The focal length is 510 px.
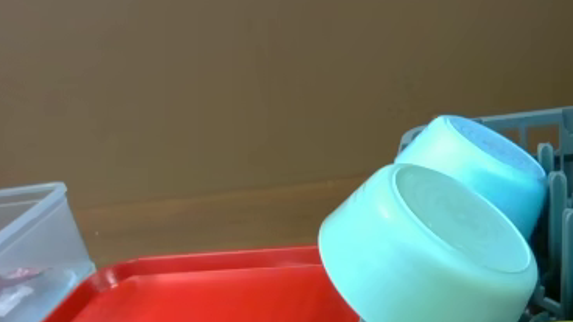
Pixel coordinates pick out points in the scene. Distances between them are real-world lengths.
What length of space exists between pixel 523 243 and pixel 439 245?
0.06 meters

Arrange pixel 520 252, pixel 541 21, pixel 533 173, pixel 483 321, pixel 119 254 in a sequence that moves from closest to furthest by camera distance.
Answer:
pixel 483 321
pixel 520 252
pixel 533 173
pixel 541 21
pixel 119 254

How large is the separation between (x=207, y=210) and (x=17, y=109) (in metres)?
0.30

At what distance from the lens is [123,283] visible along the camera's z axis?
522 mm

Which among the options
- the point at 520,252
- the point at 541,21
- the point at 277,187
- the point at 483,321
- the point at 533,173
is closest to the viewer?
the point at 483,321

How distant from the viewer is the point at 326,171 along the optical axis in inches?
25.47

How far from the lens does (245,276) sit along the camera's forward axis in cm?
47.6

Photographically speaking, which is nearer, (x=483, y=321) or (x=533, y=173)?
(x=483, y=321)

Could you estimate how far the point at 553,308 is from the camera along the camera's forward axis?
1.011 ft

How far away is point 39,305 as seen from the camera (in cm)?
49.4

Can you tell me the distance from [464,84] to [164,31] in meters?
0.36

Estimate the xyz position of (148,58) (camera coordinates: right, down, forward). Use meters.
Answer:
(-0.166, -0.124, 0.644)

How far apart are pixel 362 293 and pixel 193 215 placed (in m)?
0.45

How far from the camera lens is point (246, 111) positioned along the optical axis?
64.1 centimetres

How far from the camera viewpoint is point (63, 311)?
1.581 feet

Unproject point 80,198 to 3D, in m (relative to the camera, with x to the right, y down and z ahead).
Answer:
(-0.296, 0.056, 0.758)

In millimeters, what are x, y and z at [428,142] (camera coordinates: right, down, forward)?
(102, -13, 353)

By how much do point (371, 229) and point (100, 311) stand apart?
0.35m

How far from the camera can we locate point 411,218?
22.4cm

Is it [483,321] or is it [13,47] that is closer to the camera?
[483,321]

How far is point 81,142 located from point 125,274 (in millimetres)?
262

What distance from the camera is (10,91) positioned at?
710 mm
